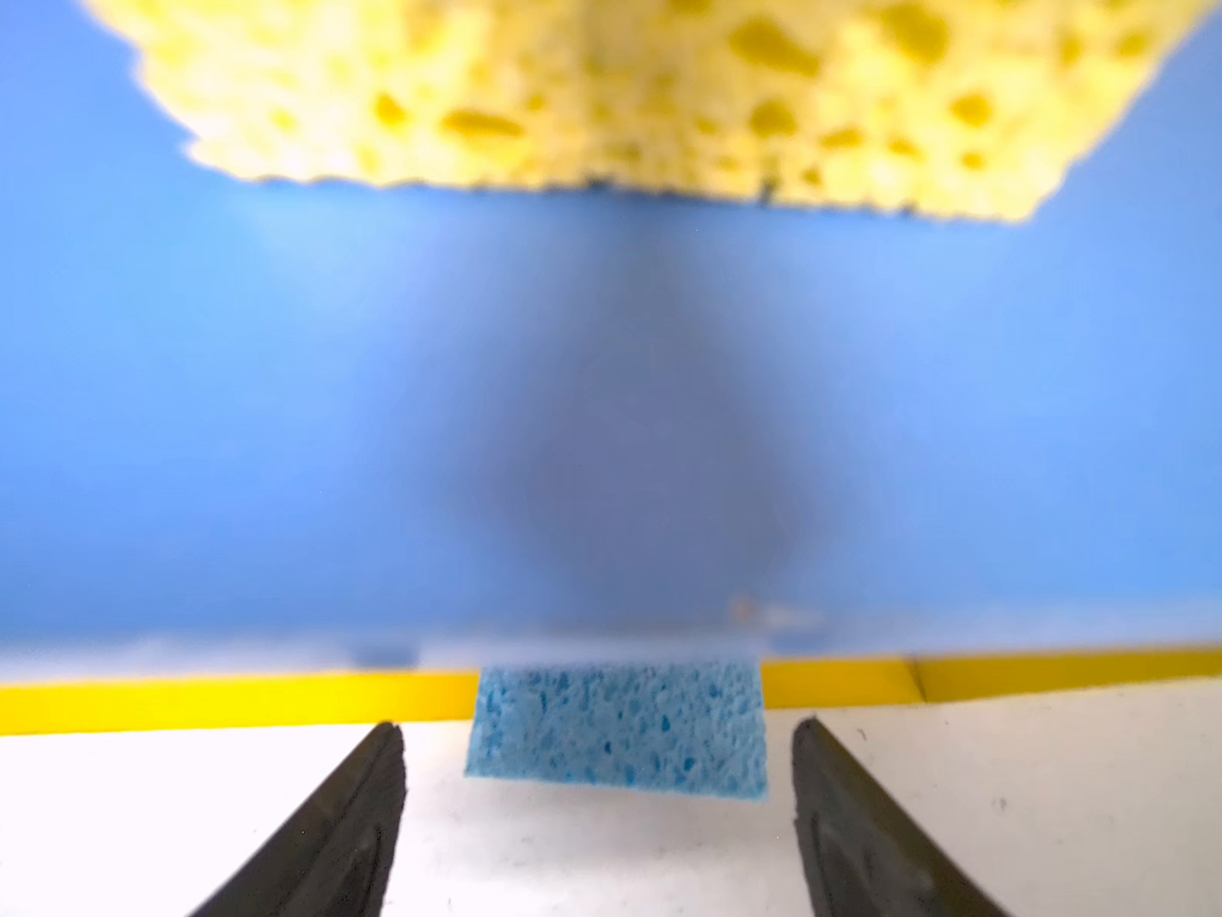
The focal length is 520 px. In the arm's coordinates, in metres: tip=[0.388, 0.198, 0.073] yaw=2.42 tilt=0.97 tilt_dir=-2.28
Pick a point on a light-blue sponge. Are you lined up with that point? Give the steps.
Light-blue sponge: at (619, 746)
Spot straight below the gripper: (603, 750)
Gap right in the picture ≈ 0.004 m
Gap up in the picture ≈ 0.000 m
Picture right, in the arm's axes = (cos(yaw), sin(yaw)) = (cos(2.42), sin(2.42)) = (-0.751, 0.661)
Picture up, in the arm's axes = (-sin(yaw), cos(yaw)) = (-0.661, -0.751)
Move = gap right × picture right + gap up × picture up = 0.004 × (-0.751, 0.661) + 0.000 × (-0.661, -0.751) = (-0.003, 0.003) m
New position = tip + move = (0.388, 0.198) + (-0.003, 0.003) = (0.385, 0.201) m
Distance to move = √((-0.003)² + 0.003²) = 0.004 m
Lined up (within 0.02 m)? 0.004 < 0.02, so yes
